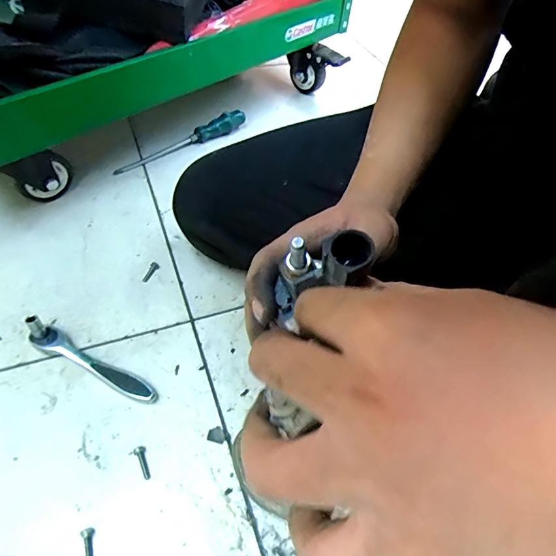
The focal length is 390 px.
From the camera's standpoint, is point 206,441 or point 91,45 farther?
point 91,45

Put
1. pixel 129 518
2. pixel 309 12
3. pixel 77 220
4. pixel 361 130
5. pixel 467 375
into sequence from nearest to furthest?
pixel 467 375 → pixel 129 518 → pixel 361 130 → pixel 77 220 → pixel 309 12

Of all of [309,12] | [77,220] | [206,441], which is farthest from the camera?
[309,12]

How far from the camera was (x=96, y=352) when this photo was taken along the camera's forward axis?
1.361ft

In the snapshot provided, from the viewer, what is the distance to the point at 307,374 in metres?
0.12

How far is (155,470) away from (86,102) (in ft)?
1.31

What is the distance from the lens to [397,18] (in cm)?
102.1

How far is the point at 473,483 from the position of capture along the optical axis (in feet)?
0.32

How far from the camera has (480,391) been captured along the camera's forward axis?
9.9cm

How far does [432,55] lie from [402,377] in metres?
0.32

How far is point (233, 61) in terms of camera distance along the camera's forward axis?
608 mm

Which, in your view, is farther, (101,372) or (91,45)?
(91,45)

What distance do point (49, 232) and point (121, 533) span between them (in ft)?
1.19

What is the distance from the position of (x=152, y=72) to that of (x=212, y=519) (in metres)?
0.51

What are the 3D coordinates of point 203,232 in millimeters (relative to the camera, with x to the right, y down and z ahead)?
(-81, -49, 427)

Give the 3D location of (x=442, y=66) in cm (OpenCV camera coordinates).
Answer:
(13.6, -17.5, 32.5)

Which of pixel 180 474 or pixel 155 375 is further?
pixel 155 375

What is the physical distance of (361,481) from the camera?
0.366ft

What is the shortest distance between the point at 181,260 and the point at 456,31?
14.75 inches

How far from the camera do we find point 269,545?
1.063 feet

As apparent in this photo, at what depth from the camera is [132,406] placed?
1.254ft

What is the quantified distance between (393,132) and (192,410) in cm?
31.2

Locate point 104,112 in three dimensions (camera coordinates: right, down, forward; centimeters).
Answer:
(-21.0, -20.1, 47.7)
